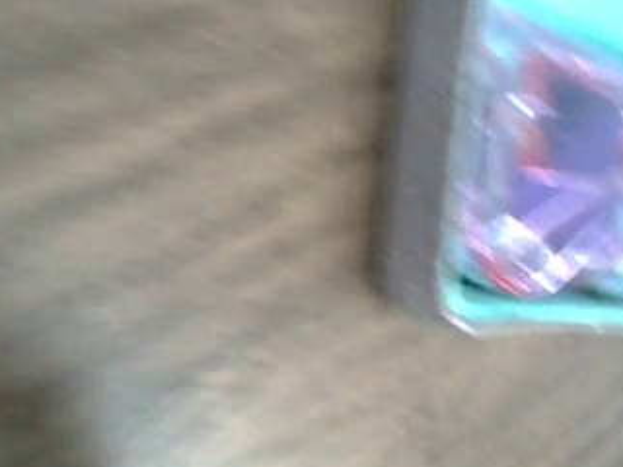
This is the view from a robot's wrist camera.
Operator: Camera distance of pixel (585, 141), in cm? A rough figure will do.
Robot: Depth: 15 cm.
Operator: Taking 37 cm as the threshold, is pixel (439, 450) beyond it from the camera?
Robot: no
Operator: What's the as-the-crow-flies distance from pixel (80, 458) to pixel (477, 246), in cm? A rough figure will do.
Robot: approx 7 cm
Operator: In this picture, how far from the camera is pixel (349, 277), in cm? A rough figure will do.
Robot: Somewhere near 13 cm.
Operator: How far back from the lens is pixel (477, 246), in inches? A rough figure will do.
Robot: Maybe 5 in.
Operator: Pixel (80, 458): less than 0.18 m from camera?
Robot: yes
